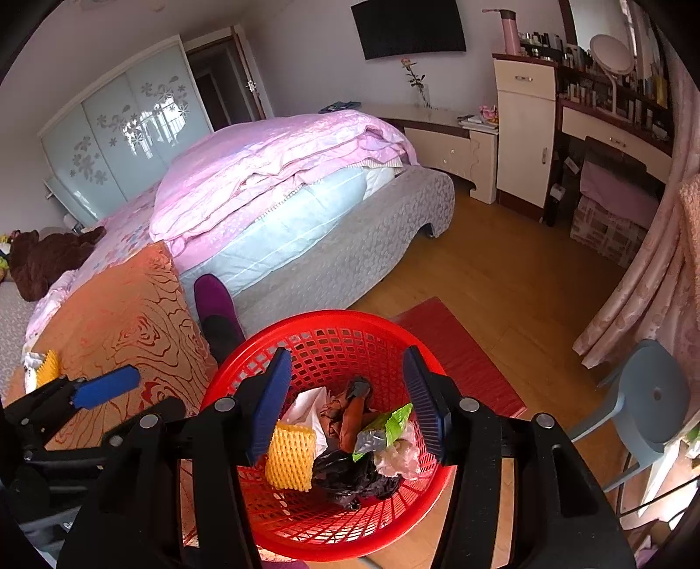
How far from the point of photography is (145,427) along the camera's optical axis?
5.4 cm

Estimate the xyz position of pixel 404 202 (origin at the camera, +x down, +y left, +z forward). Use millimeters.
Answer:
(-289, -192, 866)

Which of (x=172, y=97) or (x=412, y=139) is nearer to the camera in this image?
(x=412, y=139)

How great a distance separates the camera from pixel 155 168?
259.4 centimetres

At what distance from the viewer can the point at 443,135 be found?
1.193 meters

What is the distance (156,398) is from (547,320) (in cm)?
99.1

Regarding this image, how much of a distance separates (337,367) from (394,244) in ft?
2.345

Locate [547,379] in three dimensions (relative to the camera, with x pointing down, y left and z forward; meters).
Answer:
(0.262, -0.575, 0.587)

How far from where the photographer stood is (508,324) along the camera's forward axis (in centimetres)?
75.2

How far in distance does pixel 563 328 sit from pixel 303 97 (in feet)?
10.940

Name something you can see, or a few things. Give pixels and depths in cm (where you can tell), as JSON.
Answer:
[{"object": "yellow foam net", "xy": [291, 455]}, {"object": "red mat", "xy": [460, 346], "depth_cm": 37.5}, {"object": "grey stool", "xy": [648, 403]}, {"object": "purple slipper", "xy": [215, 302], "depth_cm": 63.6}, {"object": "green wrapper", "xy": [390, 423], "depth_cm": 20.4}, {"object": "red mesh basket", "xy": [341, 317]}]

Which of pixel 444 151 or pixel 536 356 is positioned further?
pixel 444 151

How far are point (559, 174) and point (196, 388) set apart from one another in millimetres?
1509

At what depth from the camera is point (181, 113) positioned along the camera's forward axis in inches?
94.66

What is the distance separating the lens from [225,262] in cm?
69.7

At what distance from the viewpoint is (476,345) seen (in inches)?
14.47

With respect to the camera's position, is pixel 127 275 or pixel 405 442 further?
pixel 127 275

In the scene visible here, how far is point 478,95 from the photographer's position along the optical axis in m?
1.159
